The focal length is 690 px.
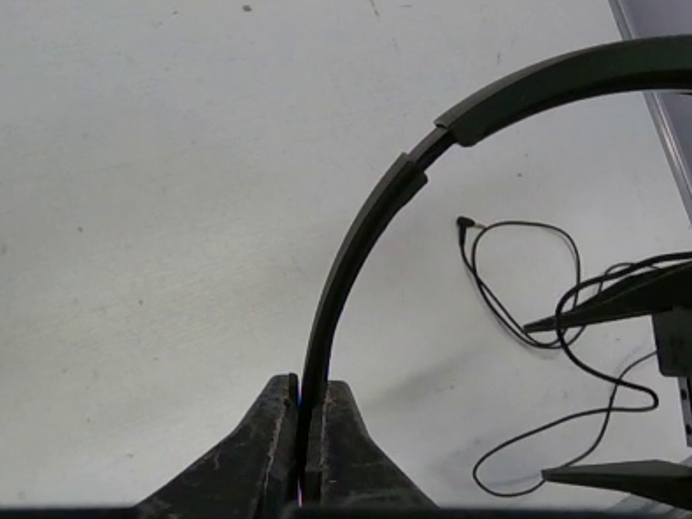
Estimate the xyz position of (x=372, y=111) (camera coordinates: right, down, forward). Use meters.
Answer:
(0.021, -0.117, 0.562)

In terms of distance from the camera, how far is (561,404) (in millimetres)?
582

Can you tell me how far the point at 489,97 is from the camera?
4.53 inches

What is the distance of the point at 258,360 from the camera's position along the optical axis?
47.8 centimetres

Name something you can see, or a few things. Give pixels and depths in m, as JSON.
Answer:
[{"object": "table", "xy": [508, 390], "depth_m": 0.561}, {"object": "thin headband", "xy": [368, 221], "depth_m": 0.122}]

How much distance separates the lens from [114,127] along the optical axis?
47.1 cm

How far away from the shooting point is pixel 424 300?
54.6 centimetres

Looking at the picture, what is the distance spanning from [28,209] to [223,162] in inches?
5.31

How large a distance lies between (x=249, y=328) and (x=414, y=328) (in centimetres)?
13.4

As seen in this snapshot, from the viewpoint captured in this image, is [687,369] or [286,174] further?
[286,174]

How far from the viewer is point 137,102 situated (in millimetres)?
481

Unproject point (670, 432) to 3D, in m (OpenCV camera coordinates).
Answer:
(0.302, 0.161, 0.629)

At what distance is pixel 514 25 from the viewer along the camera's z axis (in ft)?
2.129

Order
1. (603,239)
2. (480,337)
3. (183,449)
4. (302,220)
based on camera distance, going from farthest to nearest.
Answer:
1. (603,239)
2. (480,337)
3. (302,220)
4. (183,449)

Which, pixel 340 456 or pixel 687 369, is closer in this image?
pixel 340 456

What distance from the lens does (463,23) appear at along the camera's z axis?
624 millimetres

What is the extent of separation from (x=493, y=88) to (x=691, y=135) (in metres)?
0.723

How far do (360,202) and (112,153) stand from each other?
18.5cm
